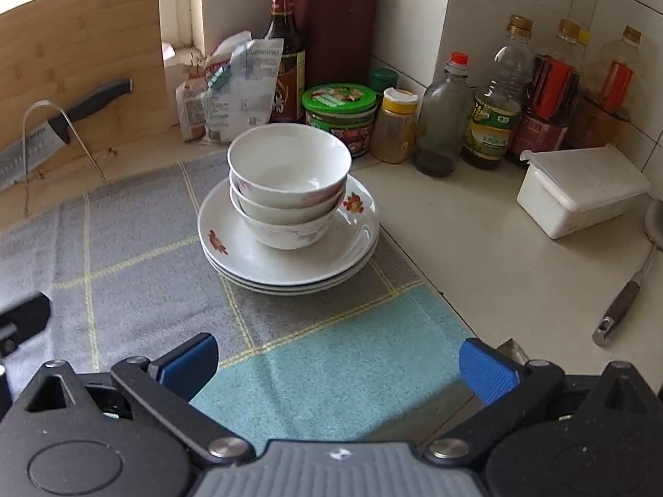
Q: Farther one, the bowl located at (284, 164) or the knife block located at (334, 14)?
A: The knife block.
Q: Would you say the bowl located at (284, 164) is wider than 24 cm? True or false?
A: False.
